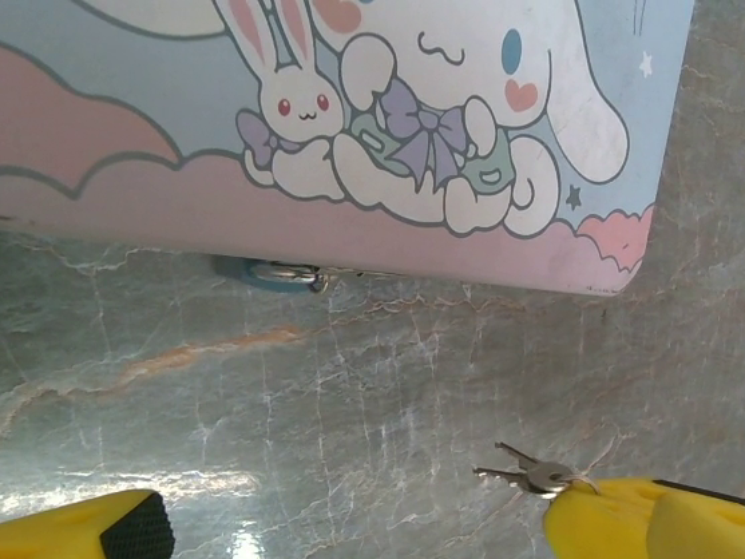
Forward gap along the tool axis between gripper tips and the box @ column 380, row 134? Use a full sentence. Only counting the approach direction, the box @ column 380, row 134 is forward of the fingertip plane by 2.5cm.
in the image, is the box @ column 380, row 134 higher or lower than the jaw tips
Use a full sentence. In the image, the box @ column 380, row 134 appears higher than the jaw tips.
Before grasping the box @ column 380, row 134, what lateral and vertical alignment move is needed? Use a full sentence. The horizontal and vertical correction to target the box @ column 380, row 134 is 0.5cm left and 6.2cm up.
